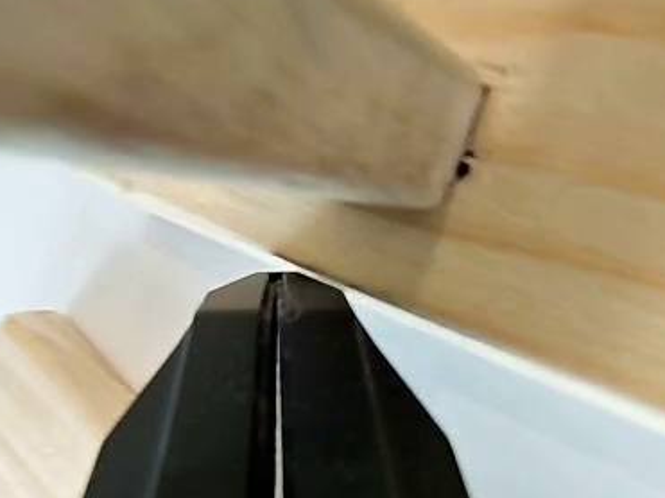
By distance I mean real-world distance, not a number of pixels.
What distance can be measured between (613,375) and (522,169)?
0.105ft

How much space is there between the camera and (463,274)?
0.088 m

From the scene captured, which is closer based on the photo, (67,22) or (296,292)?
(67,22)

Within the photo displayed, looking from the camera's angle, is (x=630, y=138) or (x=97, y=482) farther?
(x=630, y=138)

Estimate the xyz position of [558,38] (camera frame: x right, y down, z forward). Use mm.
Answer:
(34, -32, 88)

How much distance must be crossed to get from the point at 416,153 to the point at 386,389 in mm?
34

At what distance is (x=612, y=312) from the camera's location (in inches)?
3.18

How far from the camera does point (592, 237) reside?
0.082 m

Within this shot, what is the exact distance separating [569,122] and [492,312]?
1.20 inches

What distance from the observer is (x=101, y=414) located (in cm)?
11.2

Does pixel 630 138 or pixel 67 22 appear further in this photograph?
pixel 630 138

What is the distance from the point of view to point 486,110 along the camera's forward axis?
90 millimetres

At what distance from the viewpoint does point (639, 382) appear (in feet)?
0.265

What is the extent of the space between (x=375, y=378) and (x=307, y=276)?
30 millimetres

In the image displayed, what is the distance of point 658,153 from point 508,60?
0.025m

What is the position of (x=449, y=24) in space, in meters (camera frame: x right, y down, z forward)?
(0.019, -0.038, 0.094)

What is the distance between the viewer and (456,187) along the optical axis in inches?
3.53

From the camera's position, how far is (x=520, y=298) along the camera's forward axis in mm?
85

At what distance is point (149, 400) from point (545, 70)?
2.95 inches

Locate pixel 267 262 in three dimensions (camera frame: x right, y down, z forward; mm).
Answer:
(-13, 3, 108)

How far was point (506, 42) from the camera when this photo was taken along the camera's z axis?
0.296 ft
